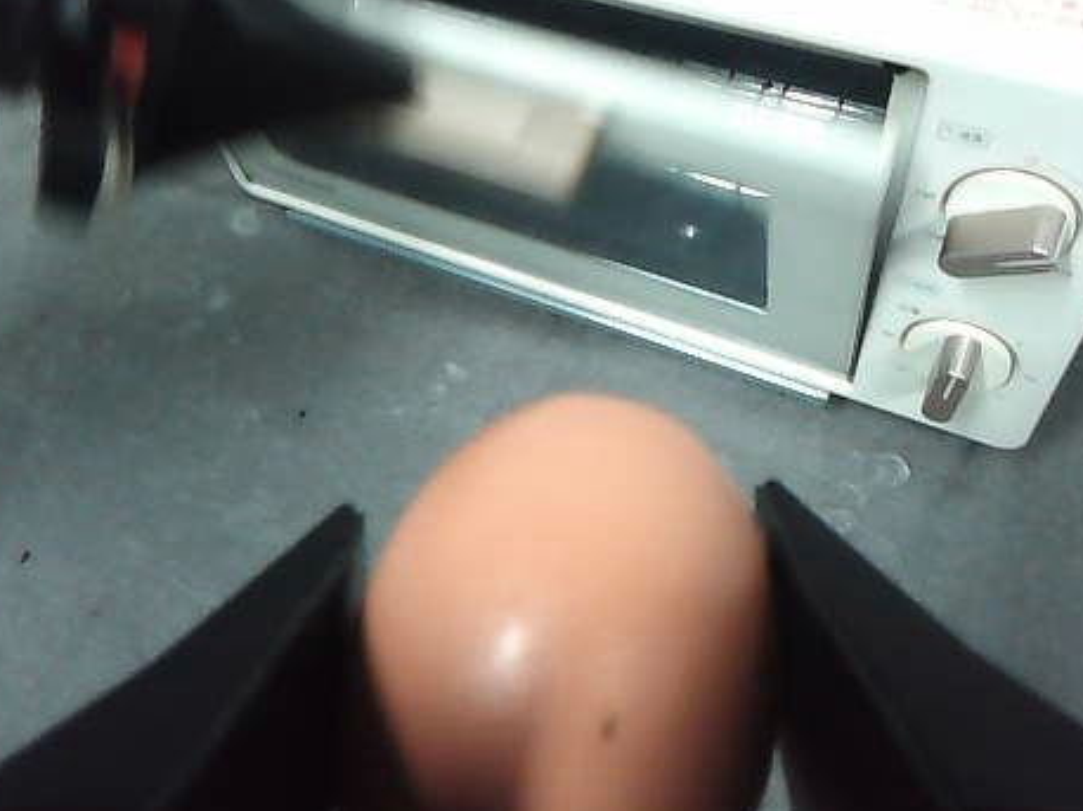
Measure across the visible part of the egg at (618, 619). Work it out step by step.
Real span ≈ 3.8 cm
Opposite edges: (362, 619), (769, 619)
Apparent span = 769 - 362 = 407 px
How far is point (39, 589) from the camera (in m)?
0.426
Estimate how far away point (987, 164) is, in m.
0.297
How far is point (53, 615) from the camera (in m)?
0.419
